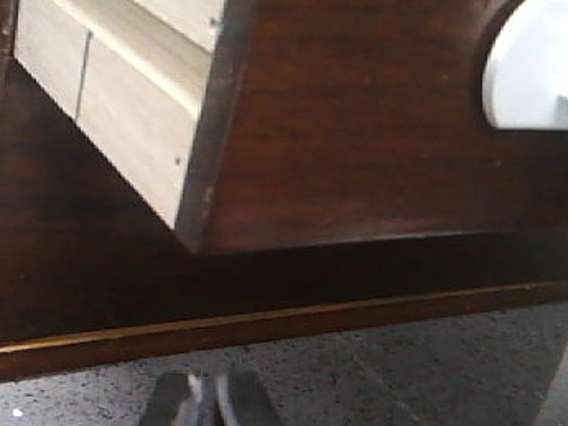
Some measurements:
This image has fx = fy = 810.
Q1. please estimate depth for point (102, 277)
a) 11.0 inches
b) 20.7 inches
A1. a

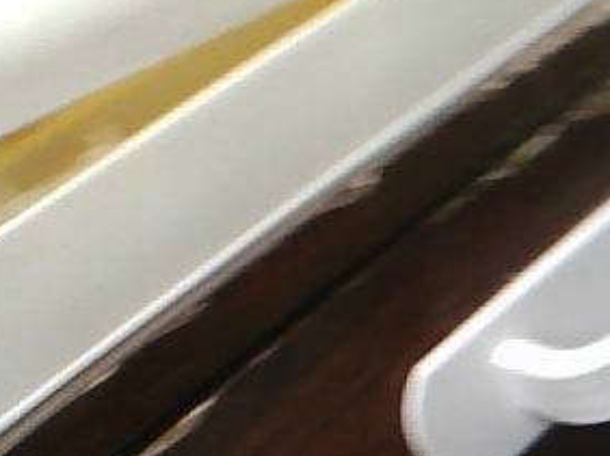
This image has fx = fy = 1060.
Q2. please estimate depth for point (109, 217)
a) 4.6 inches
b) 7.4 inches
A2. b

